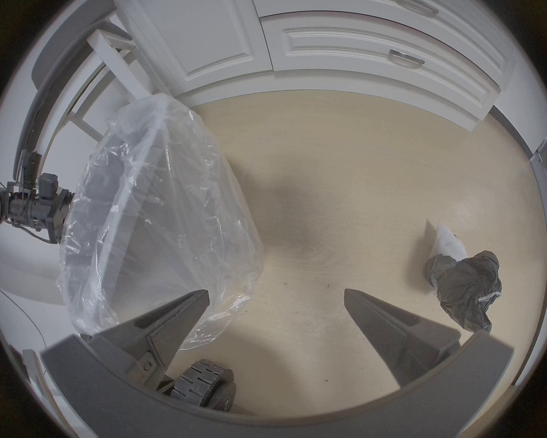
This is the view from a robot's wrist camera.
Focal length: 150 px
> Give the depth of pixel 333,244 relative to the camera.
251 mm.
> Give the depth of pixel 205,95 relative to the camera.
481 mm.
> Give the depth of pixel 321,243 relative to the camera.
256 mm.
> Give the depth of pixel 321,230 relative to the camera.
264 mm.
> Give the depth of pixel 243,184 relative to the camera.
334 mm.
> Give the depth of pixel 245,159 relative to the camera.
356 mm.
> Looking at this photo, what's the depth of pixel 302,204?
287 mm.
